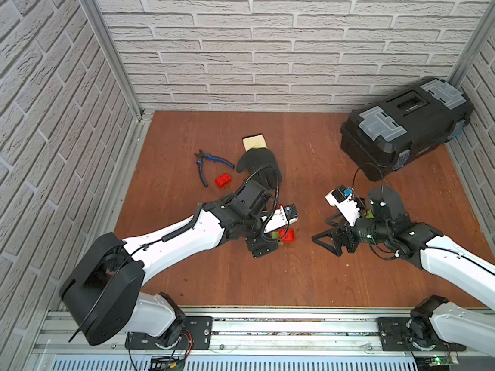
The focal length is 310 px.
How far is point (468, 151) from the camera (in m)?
1.08
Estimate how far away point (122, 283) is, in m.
0.42
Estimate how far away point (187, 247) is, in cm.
52.6
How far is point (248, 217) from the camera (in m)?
0.71
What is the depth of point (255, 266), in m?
0.86
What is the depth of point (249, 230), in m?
0.71
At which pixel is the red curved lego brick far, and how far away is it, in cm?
(224, 179), 101.4 cm
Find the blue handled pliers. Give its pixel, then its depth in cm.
(201, 156), 107.5 cm
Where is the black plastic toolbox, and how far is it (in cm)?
(382, 136), 92.5 cm
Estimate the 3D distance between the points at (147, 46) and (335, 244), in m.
0.86
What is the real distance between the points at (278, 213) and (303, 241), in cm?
20.5
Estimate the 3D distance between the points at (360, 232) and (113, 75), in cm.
95.2
